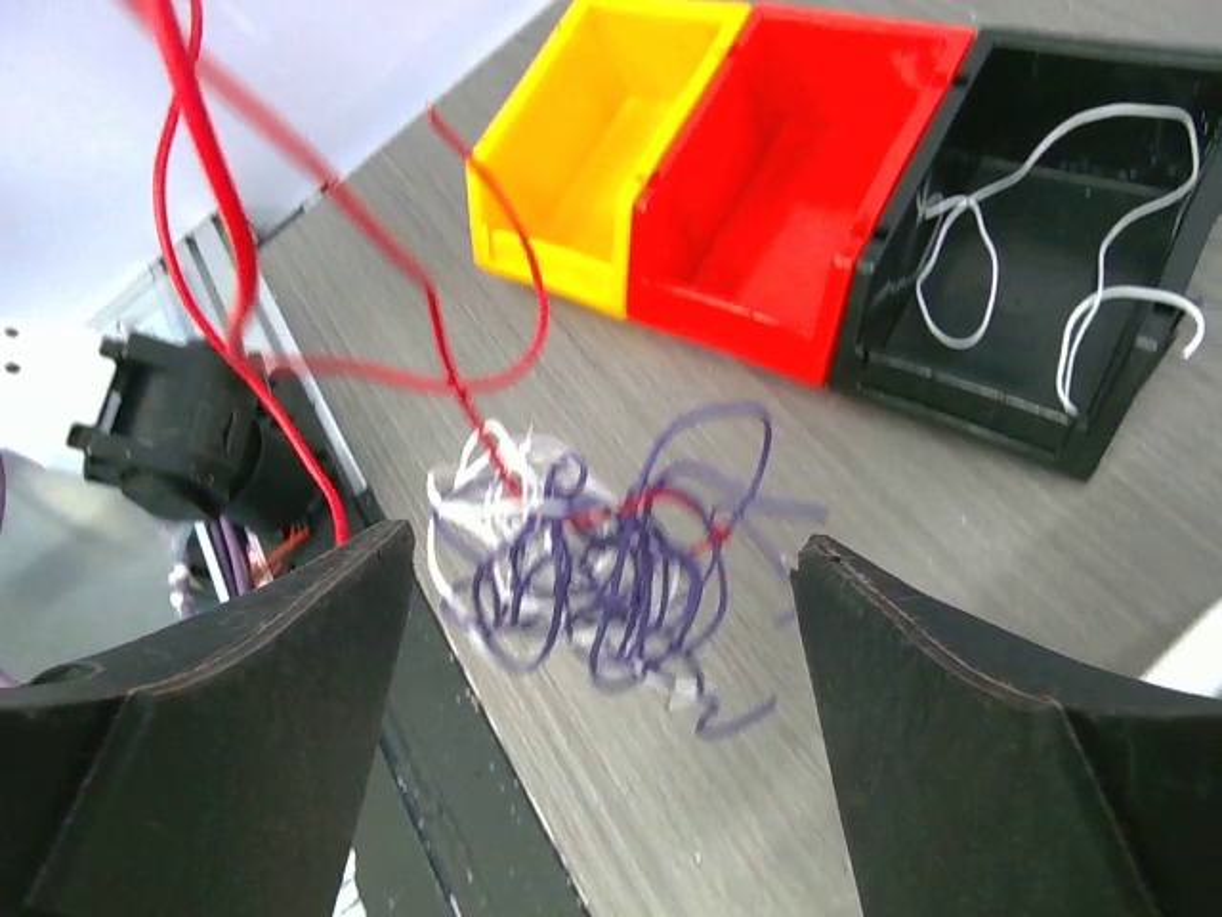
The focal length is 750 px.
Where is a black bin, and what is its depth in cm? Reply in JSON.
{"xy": [1024, 81], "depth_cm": 35.0}
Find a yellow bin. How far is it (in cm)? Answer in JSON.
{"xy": [575, 144], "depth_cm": 48.3}
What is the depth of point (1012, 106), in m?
0.363
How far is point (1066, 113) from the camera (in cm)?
35.4
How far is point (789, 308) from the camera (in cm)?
41.7
